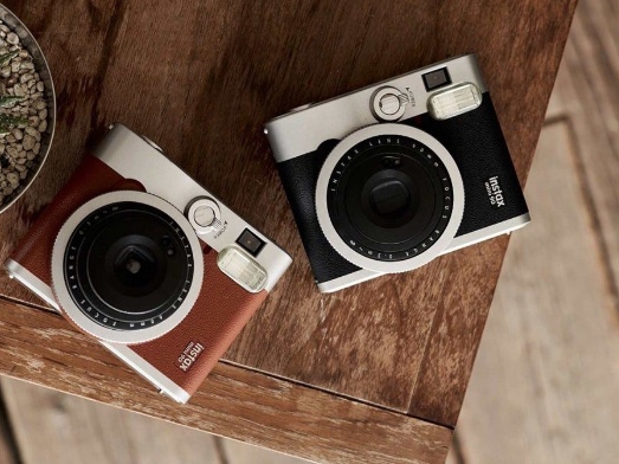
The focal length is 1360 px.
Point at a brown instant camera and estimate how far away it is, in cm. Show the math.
Location: (147, 262)
Opposite edges: (59, 193), (237, 333)
Apparent size = √((237 − 59)² + (333 − 193)²) = 226 px
Real size ≈ 11.1 cm
Depth = focal length × real size ÷ apparent size = 1360 × 11.1 ÷ 226 = 66.8 cm
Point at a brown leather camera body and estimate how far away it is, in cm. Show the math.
Location: (180, 340)
Opposite edges: (50, 205), (223, 354)
Apparent size = √((223 − 50)² + (354 − 205)²) = 228 px
Real size ≈ 11.4 cm
Depth = focal length × real size ÷ apparent size = 1360 × 11.4 ÷ 228 = 68.0 cm
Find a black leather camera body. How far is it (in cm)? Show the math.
Location: (398, 173)
Opposite edges: (291, 206), (502, 137)
Apparent size = √((502 − 291)² + (206 − 137)²) = 222 px
Real size ≈ 11.1 cm
Depth = focal length × real size ÷ apparent size = 1360 × 11.1 ÷ 222 = 68.0 cm
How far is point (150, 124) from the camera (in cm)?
71.1
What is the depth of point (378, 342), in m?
0.724
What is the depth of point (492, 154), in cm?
69.1
